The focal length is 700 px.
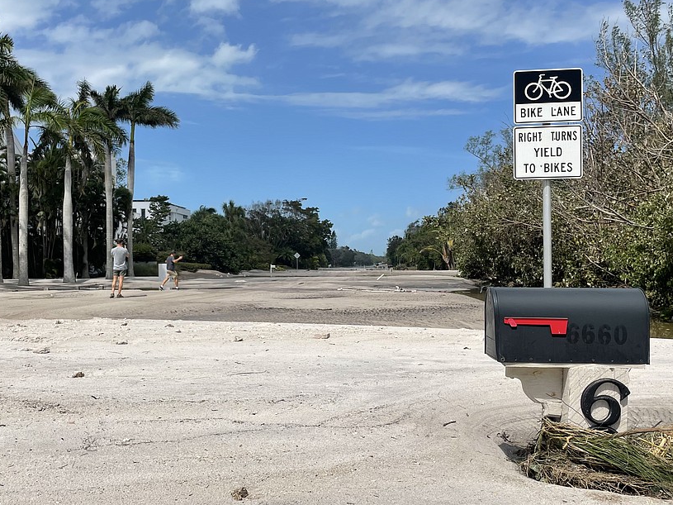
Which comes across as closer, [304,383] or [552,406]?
[552,406]

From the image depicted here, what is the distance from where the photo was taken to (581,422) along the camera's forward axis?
14.4 feet

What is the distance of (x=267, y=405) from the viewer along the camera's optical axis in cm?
610

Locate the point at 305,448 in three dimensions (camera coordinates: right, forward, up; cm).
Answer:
(-22, 488, -138)

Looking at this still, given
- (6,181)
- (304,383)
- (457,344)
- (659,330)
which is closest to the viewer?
(304,383)

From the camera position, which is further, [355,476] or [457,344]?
[457,344]

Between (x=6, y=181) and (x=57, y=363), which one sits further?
(x=6, y=181)

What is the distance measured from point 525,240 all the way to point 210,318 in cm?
1576

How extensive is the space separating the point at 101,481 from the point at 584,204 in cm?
1572

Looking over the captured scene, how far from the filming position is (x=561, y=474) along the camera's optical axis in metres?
4.22

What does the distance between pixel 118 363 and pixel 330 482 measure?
4569 mm

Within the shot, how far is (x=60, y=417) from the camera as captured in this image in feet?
18.5

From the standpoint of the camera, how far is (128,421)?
5.53 meters

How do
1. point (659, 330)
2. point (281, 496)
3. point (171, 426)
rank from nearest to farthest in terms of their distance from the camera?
point (281, 496), point (171, 426), point (659, 330)

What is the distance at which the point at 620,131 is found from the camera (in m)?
19.9

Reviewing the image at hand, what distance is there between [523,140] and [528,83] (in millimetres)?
461

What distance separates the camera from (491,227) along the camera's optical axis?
26617mm

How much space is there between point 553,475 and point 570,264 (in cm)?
1620

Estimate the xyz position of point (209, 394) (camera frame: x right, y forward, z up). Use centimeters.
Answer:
(-119, 647, -133)

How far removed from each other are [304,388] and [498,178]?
25.7m

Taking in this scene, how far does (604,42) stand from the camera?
1854 cm

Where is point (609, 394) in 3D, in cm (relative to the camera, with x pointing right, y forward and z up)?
(171, 436, -89)

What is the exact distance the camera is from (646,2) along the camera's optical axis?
22.5 meters
